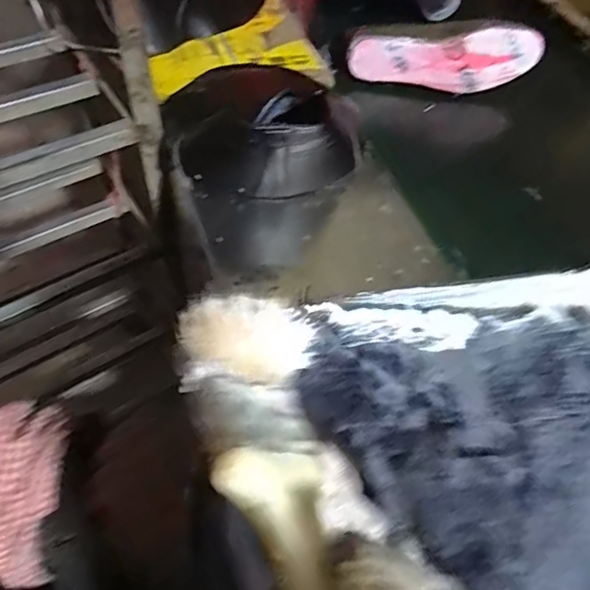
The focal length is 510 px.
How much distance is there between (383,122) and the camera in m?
0.757

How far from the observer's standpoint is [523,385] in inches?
7.79

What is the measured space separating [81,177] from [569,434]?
78.4 cm

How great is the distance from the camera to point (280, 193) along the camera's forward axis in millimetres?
514

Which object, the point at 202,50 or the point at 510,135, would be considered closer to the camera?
the point at 202,50

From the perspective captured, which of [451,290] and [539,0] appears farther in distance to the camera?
[539,0]

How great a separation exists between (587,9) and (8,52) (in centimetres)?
85.5

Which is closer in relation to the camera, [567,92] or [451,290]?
[451,290]

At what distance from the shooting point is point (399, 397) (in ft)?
0.699

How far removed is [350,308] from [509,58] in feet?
2.120

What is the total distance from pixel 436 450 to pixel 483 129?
2.226 feet

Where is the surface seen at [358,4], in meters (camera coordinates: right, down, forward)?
(0.105, -0.482, 0.839)

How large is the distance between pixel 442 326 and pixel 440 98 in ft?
2.109

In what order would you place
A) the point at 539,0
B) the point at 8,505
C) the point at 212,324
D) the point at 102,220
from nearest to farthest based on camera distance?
the point at 212,324, the point at 8,505, the point at 102,220, the point at 539,0

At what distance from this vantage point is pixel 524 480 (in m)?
0.203

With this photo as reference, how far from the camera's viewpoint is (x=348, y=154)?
1.649 ft

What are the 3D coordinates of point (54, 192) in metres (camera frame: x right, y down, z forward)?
(-0.380, -0.162, 0.798)

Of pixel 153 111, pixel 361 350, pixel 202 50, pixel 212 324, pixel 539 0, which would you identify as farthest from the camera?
pixel 539 0

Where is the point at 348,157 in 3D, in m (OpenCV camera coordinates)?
(0.054, -0.137, 0.508)

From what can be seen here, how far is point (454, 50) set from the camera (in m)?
0.666

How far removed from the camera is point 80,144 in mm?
519

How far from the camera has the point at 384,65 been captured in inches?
27.10

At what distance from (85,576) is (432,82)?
682mm
